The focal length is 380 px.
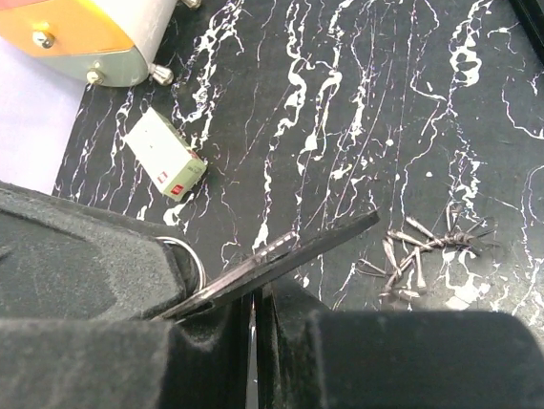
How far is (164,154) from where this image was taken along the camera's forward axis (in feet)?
1.435

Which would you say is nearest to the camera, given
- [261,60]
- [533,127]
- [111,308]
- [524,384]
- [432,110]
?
[524,384]

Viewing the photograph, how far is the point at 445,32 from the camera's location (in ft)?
1.208

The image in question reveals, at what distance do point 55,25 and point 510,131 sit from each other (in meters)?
0.483

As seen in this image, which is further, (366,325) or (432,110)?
(432,110)

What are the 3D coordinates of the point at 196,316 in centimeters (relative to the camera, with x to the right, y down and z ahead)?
(-1.6, 2.4, 8.0)

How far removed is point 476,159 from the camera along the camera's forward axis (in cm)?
32.0

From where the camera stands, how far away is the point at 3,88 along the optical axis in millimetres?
529

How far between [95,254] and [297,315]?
0.140 ft

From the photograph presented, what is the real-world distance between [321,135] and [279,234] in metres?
0.112

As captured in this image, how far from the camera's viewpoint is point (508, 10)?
1.141 ft

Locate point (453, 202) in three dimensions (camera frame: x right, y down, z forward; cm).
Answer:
(15.3, -0.2, 31.8)

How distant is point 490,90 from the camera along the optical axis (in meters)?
0.333

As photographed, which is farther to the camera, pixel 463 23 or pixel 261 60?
pixel 261 60

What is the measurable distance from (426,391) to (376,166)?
34.2cm

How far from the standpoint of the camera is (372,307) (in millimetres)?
320

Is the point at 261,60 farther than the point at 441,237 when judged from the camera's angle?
Yes

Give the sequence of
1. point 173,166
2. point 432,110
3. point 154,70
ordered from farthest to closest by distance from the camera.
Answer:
point 154,70 → point 173,166 → point 432,110

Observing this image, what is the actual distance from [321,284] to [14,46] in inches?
21.83

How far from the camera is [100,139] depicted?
0.559m

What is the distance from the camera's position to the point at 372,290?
0.324m

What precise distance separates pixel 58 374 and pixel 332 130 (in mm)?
380

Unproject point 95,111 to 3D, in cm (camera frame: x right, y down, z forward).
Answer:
(-27.9, -14.7, 58.7)
